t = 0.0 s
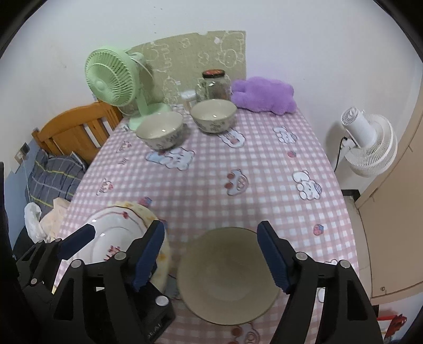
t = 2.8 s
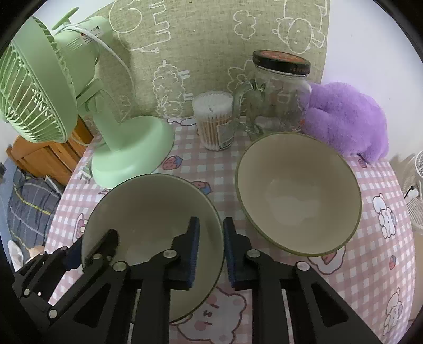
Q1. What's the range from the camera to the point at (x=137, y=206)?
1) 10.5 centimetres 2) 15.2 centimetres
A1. 2

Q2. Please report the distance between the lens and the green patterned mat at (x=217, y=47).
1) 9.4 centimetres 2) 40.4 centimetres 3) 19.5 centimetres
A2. 3

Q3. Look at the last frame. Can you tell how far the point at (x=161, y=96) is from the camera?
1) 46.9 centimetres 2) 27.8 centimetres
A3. 2

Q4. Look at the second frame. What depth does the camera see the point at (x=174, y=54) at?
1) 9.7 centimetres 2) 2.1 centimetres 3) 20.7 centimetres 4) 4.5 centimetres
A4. 3

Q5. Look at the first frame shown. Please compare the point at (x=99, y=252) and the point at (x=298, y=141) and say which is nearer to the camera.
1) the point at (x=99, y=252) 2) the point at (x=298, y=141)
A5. 1

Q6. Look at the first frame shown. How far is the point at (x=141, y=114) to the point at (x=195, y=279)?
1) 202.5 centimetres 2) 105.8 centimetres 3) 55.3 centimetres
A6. 3

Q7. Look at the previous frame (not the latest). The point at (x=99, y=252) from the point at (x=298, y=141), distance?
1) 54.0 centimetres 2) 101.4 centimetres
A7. 1

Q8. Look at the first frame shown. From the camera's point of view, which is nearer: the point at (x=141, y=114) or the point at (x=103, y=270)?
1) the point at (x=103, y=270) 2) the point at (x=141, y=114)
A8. 1

